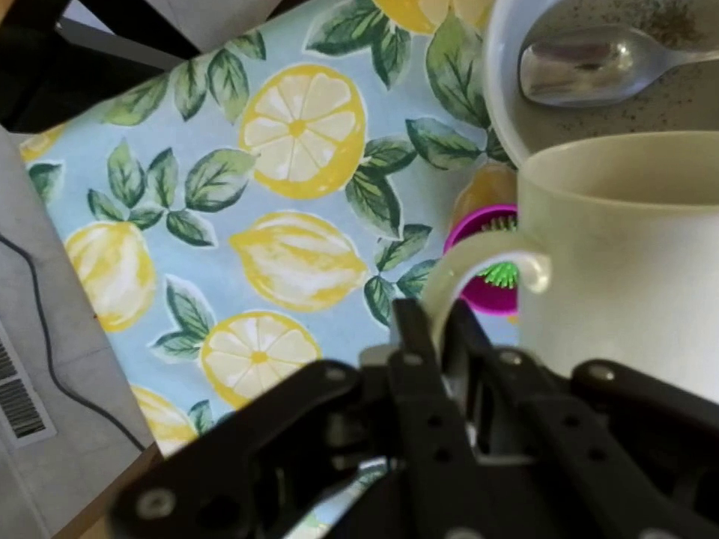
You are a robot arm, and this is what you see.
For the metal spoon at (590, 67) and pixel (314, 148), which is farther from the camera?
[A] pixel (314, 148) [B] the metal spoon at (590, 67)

A

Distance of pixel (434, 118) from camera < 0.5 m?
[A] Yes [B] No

A

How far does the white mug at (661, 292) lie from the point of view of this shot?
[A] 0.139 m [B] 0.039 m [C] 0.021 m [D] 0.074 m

A

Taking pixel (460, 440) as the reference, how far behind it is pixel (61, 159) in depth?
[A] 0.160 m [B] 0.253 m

B

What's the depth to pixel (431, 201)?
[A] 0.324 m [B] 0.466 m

A

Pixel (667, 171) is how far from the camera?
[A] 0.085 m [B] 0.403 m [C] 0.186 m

C

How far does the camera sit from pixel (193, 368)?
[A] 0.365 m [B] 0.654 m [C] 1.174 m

A

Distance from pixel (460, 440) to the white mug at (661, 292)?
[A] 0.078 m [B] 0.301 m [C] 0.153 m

A

